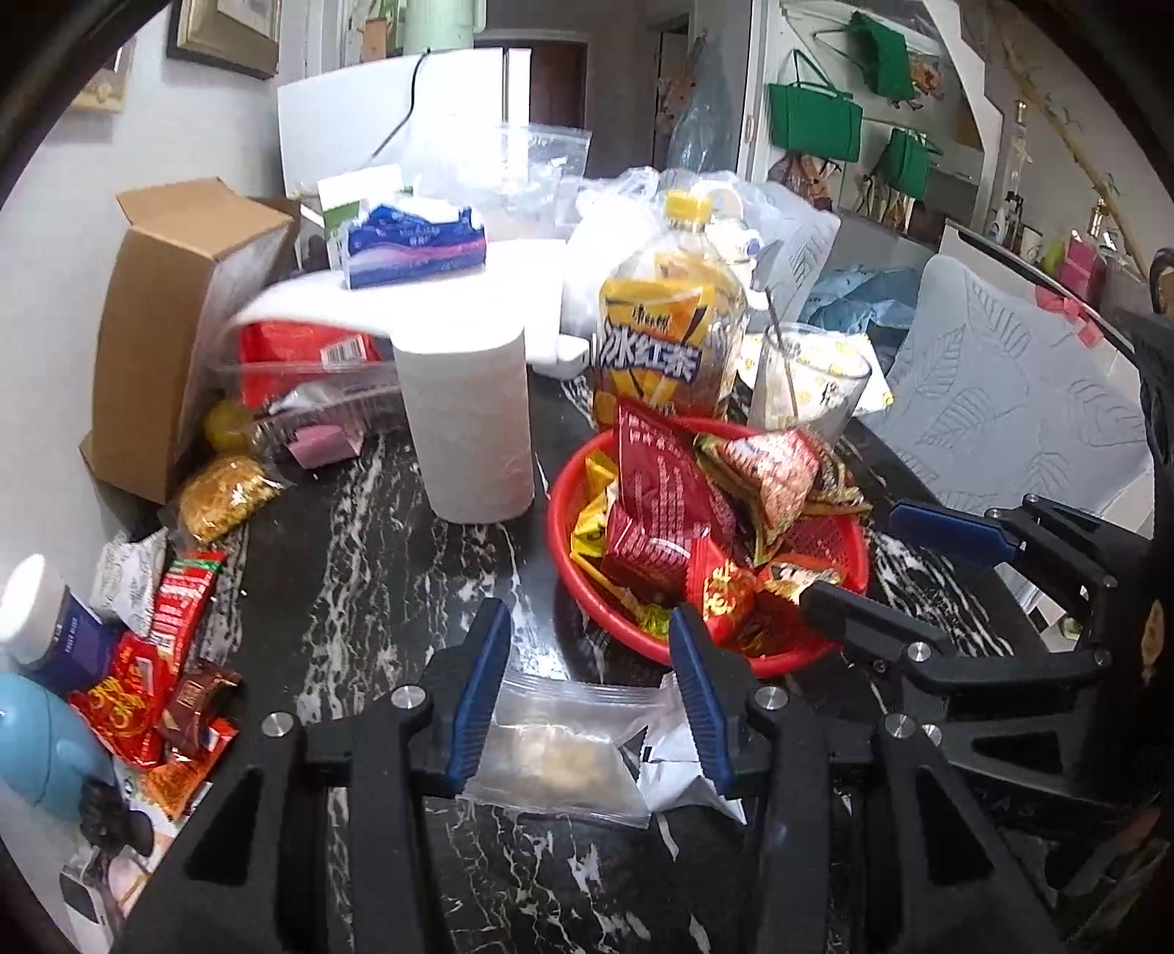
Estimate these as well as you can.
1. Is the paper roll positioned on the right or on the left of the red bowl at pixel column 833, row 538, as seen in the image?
Left
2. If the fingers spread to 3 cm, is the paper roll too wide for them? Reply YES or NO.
YES
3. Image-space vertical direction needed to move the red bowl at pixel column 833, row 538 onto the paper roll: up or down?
Up
